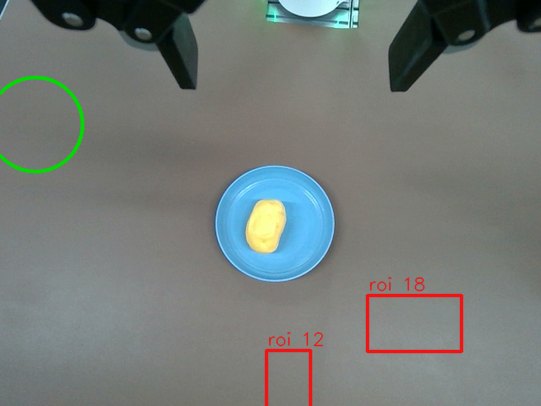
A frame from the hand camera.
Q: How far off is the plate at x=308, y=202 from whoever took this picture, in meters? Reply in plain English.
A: The plate at x=308, y=202 is at a depth of 0.568m.
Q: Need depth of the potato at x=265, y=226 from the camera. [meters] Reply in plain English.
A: The camera's distance to the potato at x=265, y=226 comes out to 0.509m.
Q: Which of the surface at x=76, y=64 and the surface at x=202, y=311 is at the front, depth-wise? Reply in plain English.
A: From the camera's viewpoint, the closer of the surface at x=76, y=64 and the surface at x=202, y=311 is the surface at x=202, y=311.
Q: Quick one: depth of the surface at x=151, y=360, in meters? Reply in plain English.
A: The distance between the lens and the surface at x=151, y=360 is 0.507m.
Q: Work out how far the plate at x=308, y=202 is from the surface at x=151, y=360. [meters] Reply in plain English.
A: The real-world distance between the plate at x=308, y=202 and the surface at x=151, y=360 is approximately 0.357m.
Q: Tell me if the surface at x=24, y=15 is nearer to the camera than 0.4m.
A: No.
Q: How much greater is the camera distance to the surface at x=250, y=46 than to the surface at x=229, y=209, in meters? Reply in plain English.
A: The surface at x=250, y=46 sits deeper in the scene than the surface at x=229, y=209, by 0.110m.
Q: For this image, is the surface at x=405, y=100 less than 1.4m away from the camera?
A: Yes.
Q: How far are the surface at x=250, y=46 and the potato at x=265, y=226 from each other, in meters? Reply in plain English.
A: Measured in 3D, the distance from the surface at x=250, y=46 to the potato at x=265, y=226 is 0.394m.
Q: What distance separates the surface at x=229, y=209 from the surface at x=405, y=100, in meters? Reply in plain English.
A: In the real scene, the surface at x=229, y=209 and the surface at x=405, y=100 are separated by 0.399m, point to point.
